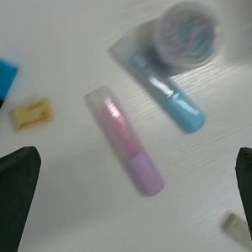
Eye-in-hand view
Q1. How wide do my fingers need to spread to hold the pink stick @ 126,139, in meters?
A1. 0.027

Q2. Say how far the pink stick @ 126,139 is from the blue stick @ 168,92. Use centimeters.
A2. 6.2

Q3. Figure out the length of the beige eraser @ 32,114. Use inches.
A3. 1.5

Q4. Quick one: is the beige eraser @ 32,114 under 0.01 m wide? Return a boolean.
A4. False

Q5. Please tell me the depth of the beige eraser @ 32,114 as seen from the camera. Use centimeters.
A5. 30.1

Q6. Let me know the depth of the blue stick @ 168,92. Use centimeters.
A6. 32.4

